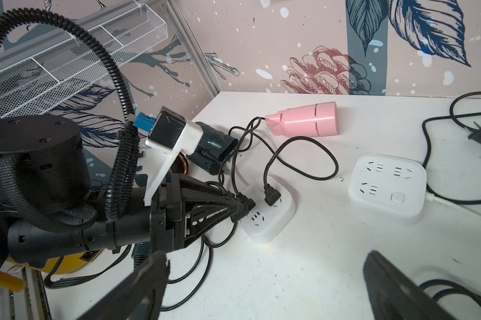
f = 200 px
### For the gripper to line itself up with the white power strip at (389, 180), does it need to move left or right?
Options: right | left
right

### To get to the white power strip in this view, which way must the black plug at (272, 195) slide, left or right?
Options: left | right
right

